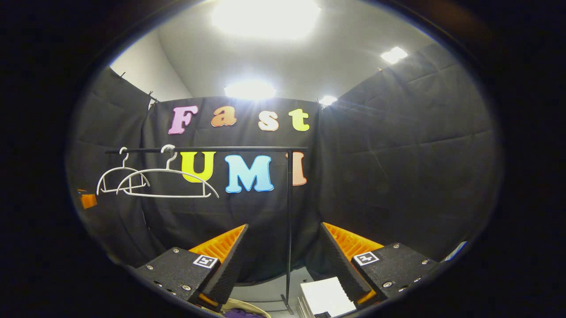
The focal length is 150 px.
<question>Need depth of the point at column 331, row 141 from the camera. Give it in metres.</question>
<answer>roughly 1.136 m</answer>
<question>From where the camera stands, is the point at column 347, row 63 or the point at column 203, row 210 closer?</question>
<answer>the point at column 203, row 210</answer>
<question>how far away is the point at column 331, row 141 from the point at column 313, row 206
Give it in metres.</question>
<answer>roughly 0.647 m</answer>
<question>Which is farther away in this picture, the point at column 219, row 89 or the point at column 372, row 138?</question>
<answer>the point at column 219, row 89</answer>
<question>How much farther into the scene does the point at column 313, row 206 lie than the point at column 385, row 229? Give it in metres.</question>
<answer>roughly 0.624 m</answer>
